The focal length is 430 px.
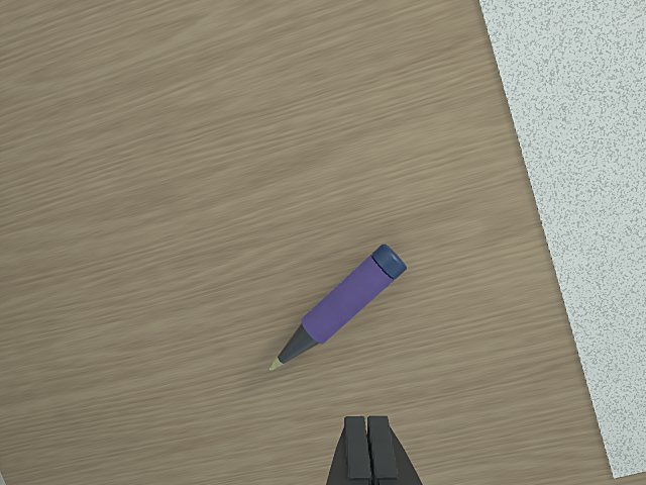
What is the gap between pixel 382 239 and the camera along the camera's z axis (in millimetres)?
242

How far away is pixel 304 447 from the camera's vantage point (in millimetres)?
268

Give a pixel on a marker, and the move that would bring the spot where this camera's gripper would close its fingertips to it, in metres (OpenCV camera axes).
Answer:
[343,302], offset (-0.001, -0.023, 0.108)

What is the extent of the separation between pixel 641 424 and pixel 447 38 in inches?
9.36

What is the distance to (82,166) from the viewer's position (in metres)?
0.250

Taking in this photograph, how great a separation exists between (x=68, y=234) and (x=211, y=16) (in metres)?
0.150

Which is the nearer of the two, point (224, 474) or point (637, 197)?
point (637, 197)

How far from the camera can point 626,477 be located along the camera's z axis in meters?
0.253

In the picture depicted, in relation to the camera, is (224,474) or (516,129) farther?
(224,474)

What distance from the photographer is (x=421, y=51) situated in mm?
223

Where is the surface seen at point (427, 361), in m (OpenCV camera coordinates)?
(0.060, 0.069, 0.251)

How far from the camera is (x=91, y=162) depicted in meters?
0.249

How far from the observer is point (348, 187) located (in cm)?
23.8

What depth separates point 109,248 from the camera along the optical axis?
25.7cm

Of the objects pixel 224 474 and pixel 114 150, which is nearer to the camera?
pixel 114 150

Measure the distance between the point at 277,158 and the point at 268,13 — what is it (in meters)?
0.074

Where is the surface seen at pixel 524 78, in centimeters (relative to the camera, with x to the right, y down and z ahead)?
(10.2, -8.3, 22.0)
